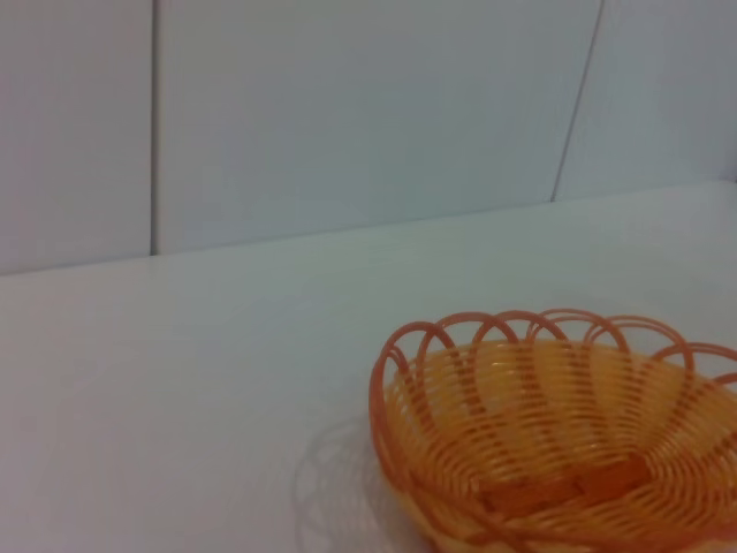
The spot at (483, 72) sits 21.1 inches from the camera.
From where the picture was taken, the spot at (53, 525) is about 9.3 inches away.
Taking the spot at (375, 521) as the reference, the spot at (172, 82) is farther away by 5.4 inches.
The spot at (623, 16) lies at roughly 24.0 inches from the camera.
Checking the spot at (432, 399) against the spot at (334, 351), the one with less depth is the spot at (432, 399).
